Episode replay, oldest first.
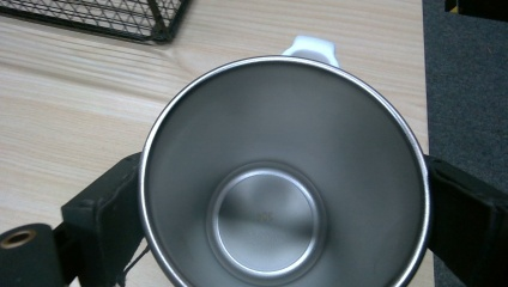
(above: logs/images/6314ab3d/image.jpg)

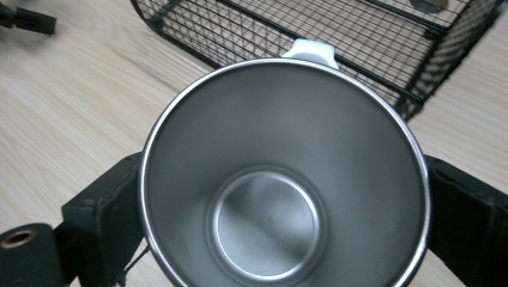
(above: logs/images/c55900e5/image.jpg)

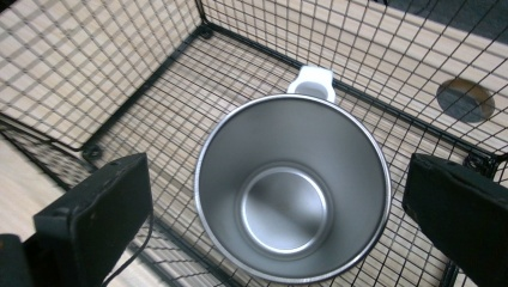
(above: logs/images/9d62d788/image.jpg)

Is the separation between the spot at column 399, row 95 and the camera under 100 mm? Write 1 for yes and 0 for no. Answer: 0
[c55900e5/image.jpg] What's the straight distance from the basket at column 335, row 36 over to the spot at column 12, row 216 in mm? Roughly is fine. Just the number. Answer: 395
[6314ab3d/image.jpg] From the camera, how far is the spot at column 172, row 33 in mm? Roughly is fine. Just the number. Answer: 233
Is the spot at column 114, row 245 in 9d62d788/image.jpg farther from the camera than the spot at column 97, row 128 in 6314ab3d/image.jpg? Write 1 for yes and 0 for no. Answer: 0
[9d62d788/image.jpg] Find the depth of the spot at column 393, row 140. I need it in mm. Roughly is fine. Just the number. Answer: 234
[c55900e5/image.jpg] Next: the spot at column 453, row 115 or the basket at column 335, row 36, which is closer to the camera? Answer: spot at column 453, row 115
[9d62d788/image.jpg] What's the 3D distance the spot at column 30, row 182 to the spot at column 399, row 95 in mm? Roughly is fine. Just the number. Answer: 366
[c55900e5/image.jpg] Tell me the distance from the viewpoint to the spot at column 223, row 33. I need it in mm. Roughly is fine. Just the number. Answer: 330
